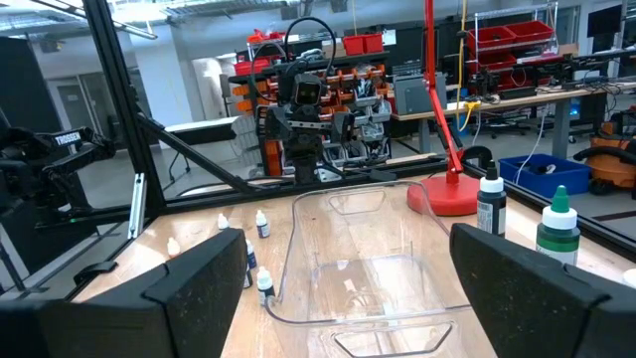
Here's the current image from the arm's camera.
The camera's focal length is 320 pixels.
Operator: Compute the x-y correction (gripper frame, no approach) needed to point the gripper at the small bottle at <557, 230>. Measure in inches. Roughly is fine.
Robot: Shift 9 in to the right and 4 in down.
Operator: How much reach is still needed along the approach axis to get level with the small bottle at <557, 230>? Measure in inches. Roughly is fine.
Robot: I'd say 7 in.
